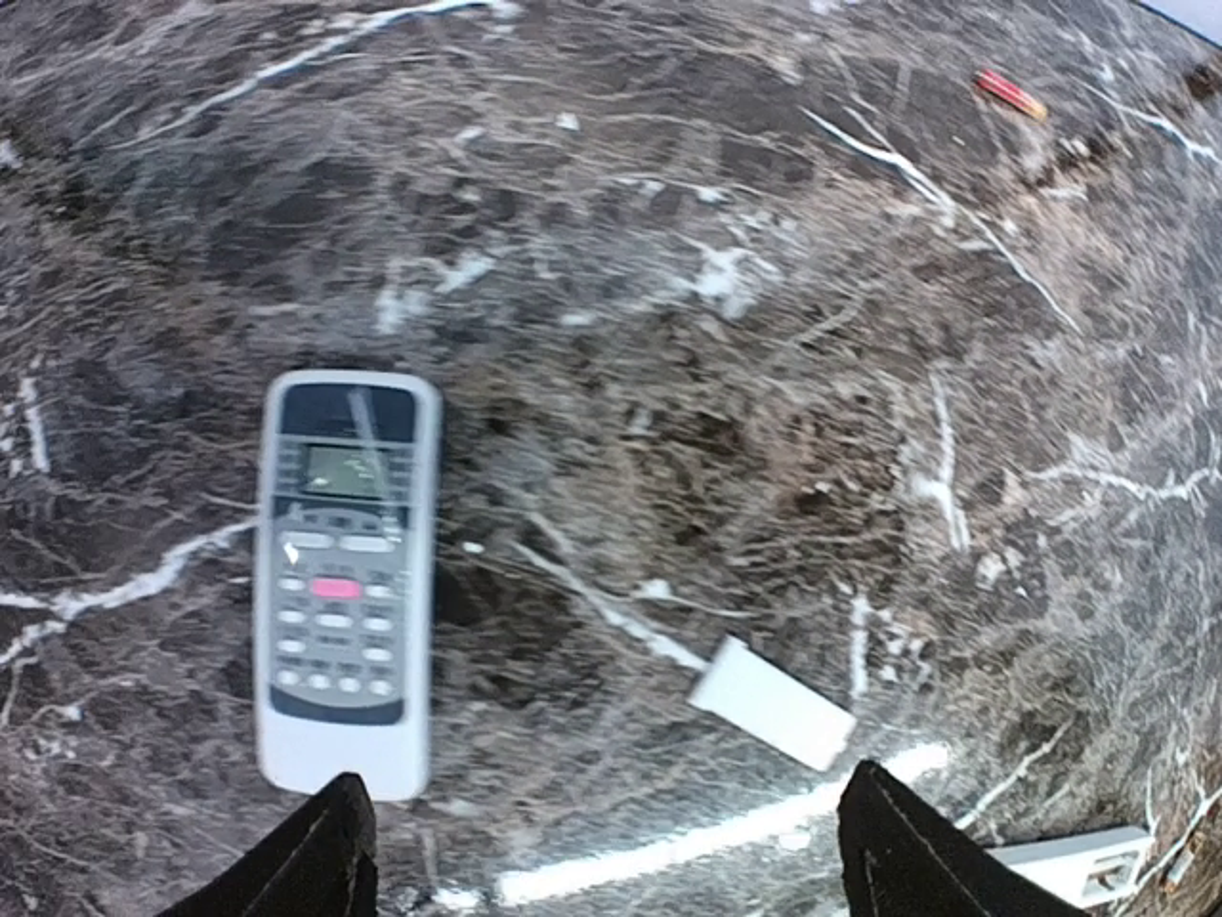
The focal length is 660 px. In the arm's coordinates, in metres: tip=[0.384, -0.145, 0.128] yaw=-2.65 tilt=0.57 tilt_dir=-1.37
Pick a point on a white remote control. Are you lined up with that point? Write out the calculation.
White remote control: pixel (350, 438)
Spot straight below the gripper: (544, 673)
Offset right in the image ≈ -0.059 m
Offset up in the image ≈ 0.074 m
Image right, in the arm's axes = (cos(yaw), sin(yaw)) = (cos(-2.65), sin(-2.65)) = (-0.882, -0.472)
Image up, in the arm's axes = (-sin(yaw), cos(yaw)) = (0.472, -0.882)
Move = offset right · image right + offset up · image up = -0.059 · (-0.882, -0.472) + 0.074 · (0.472, -0.882) = (0.087, -0.037) m
Target = tip + move = (0.384, -0.145) + (0.087, -0.037) = (0.471, -0.182) m
Length of the move = √(0.087² + (-0.037)²) = 0.095 m
Lined up (within 0.02 m)? 0.095 ≥ 0.02, so no
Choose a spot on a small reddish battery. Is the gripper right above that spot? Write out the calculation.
Small reddish battery: pixel (995, 85)
Spot straight below the gripper: (544, 673)
Offset right in the image ≈ 0.238 m
Offset up in the image ≈ 0.273 m
Image right, in the arm's axes = (cos(yaw), sin(yaw)) = (cos(-2.65), sin(-2.65)) = (-0.882, -0.472)
Image up, in the arm's axes = (-sin(yaw), cos(yaw)) = (0.472, -0.882)
Move = offset right · image right + offset up · image up = 0.238 · (-0.882, -0.472) + 0.273 · (0.472, -0.882) = (-0.081, -0.353) m
Target = tip + move = (0.384, -0.145) + (-0.081, -0.353) = (0.303, -0.498) m
Length of the move = √((-0.081)² + (-0.353)²) = 0.362 m
Lined up (within 0.02 m)? 0.362 ≥ 0.02, so no
